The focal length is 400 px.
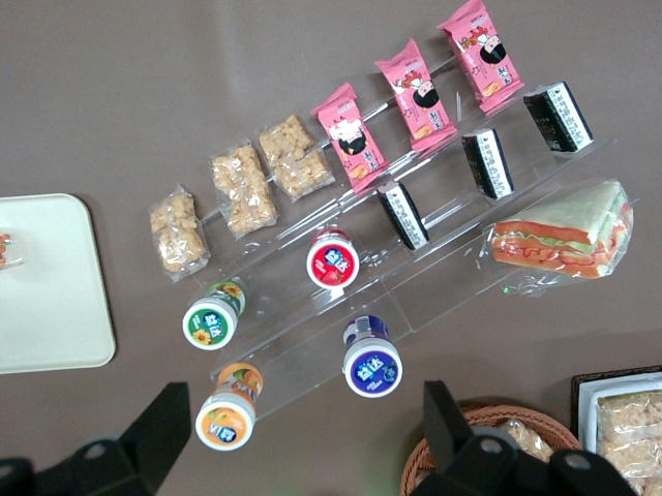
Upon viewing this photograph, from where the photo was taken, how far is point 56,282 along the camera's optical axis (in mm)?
590

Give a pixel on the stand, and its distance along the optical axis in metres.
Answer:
(300, 369), 0.625 metres

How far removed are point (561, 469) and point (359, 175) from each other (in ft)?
1.441

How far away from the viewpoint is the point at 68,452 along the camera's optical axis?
648 mm

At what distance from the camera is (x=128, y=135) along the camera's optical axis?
1.810 ft

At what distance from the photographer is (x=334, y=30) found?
1.732 ft

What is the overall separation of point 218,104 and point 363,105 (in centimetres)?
19.9

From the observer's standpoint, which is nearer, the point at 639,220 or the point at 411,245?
the point at 411,245

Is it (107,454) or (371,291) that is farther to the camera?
(371,291)

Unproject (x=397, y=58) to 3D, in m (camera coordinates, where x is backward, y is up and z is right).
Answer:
(-0.486, 0.234, 0.076)

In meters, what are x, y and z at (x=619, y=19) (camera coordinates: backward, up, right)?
(-0.528, 0.307, 0.378)

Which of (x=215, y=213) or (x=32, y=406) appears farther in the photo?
(x=32, y=406)

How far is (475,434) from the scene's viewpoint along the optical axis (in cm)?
10.2

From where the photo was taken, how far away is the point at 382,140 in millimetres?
553

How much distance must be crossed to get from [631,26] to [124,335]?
84.4 cm

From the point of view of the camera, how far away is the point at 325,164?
0.510m

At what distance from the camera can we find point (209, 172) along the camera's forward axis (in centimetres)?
56.3

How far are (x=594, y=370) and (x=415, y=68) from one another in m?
0.542
